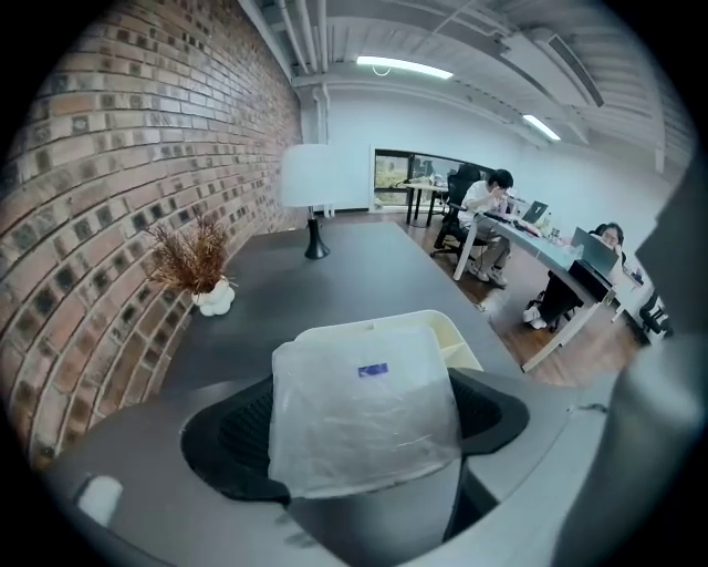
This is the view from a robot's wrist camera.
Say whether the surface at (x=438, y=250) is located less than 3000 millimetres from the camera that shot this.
Yep.
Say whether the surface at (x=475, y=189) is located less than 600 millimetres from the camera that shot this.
Nope.
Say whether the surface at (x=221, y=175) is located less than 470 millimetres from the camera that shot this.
Nope.
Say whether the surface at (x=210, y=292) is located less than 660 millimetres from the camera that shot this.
Yep.
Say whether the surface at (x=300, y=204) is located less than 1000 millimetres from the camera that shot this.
Yep.
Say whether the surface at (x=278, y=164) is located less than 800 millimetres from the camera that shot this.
Nope.
